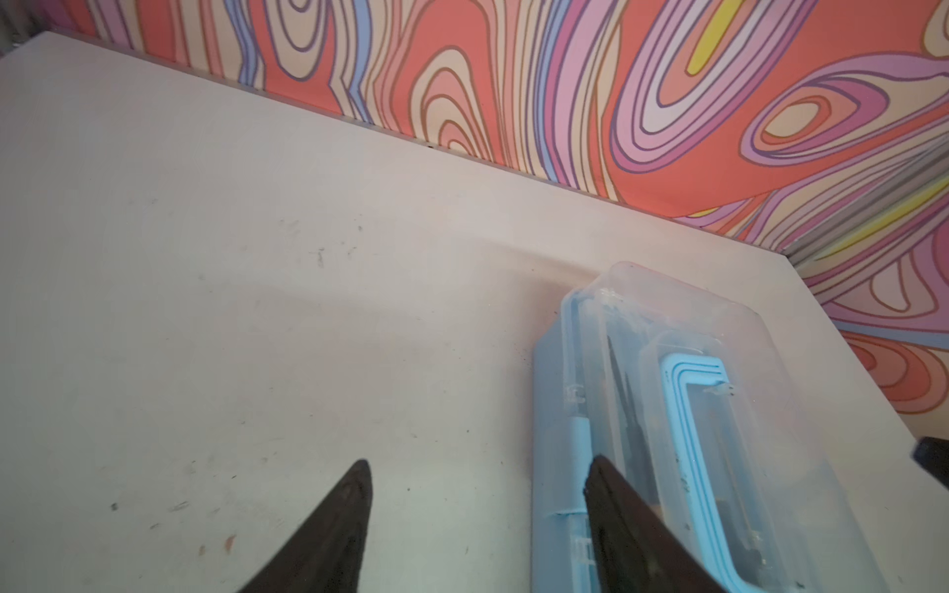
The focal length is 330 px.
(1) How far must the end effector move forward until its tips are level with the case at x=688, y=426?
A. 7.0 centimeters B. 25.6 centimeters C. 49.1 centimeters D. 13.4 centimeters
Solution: A.
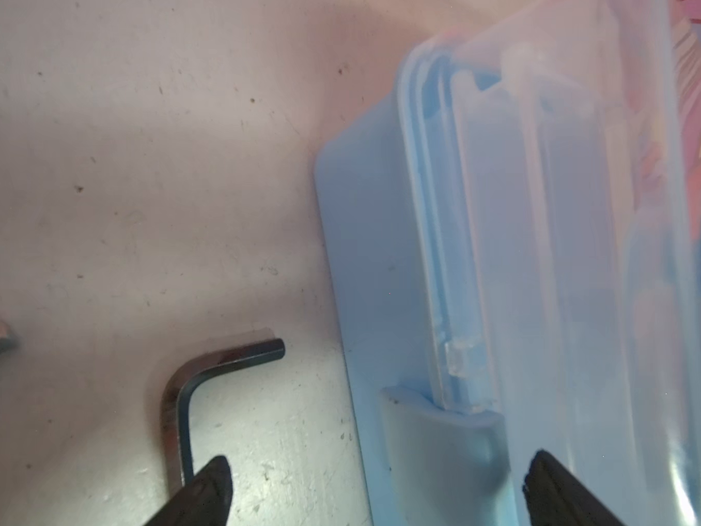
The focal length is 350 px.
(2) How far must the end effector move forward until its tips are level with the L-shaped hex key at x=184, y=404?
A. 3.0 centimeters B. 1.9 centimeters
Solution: A.
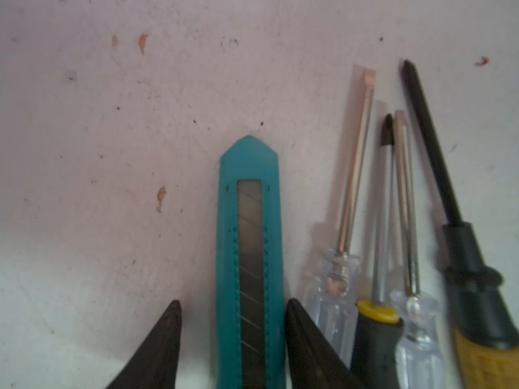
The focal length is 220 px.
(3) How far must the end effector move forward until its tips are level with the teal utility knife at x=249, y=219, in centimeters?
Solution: 1.3 centimeters.
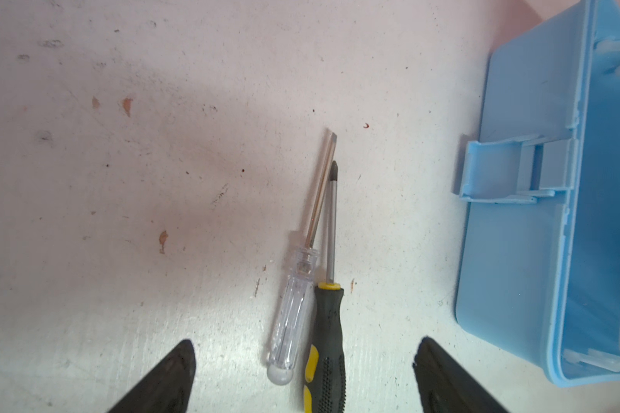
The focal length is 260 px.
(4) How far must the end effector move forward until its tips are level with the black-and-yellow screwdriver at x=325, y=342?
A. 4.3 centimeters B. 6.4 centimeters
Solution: A.
